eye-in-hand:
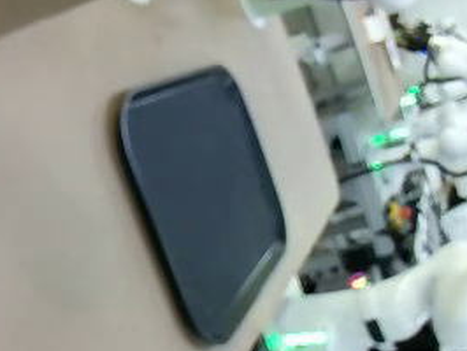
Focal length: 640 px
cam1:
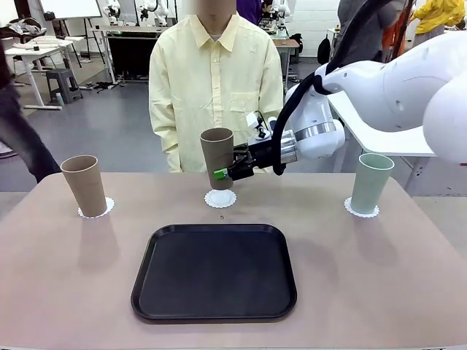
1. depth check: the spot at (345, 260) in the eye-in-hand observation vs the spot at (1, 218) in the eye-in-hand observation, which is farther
the spot at (345, 260) in the eye-in-hand observation
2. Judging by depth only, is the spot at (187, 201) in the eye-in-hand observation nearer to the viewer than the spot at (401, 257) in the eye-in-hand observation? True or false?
true
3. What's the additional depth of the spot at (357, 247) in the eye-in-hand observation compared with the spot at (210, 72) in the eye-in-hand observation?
6.9 feet
